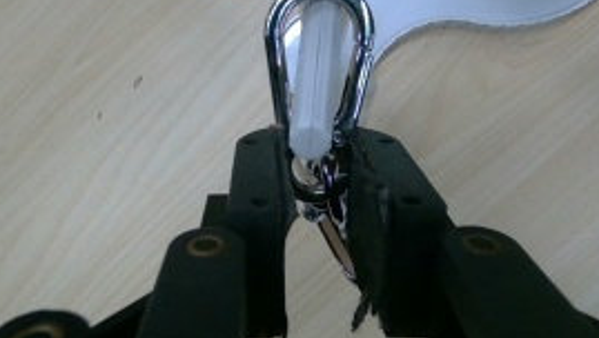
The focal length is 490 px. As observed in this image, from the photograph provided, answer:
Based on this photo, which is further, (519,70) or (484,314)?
(519,70)

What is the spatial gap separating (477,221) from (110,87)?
0.24 m

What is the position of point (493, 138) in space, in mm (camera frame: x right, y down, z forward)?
(116, -18, 294)

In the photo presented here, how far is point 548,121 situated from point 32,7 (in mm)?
332

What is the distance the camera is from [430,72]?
0.29 metres

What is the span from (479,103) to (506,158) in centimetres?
3.7

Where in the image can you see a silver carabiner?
(319, 61)

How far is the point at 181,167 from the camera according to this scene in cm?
30.2

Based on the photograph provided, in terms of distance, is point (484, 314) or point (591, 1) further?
point (591, 1)

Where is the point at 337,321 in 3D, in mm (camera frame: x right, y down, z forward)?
(23, 92, 303)

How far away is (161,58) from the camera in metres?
0.30

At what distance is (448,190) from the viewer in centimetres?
29.6

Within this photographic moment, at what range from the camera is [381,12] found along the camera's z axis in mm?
279

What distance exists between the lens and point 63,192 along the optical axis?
0.30 m

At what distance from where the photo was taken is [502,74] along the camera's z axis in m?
0.29

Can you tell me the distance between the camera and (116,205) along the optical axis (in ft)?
1.00

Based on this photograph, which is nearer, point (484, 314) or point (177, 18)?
point (484, 314)
